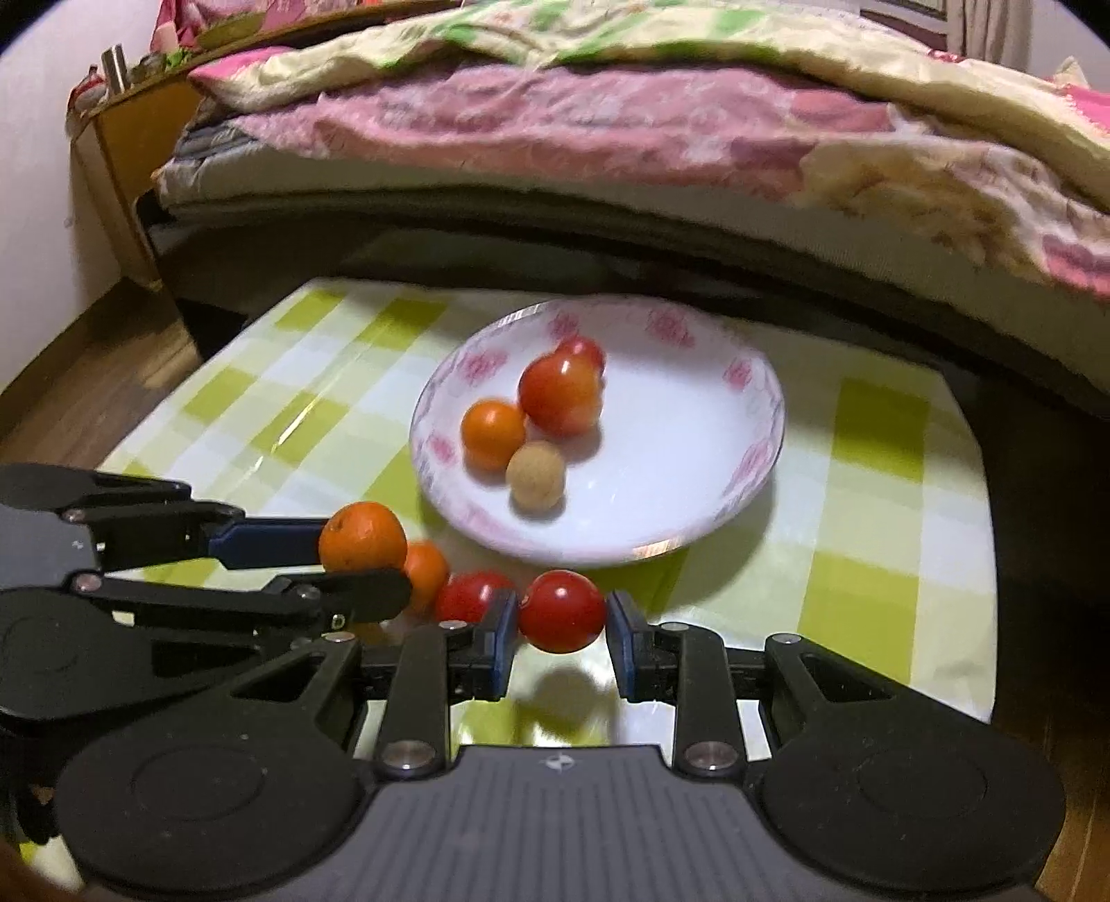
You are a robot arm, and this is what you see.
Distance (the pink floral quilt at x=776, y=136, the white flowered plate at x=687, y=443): 16.5 cm
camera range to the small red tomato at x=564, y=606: 13.3 cm
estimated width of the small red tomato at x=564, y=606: 2.3 cm
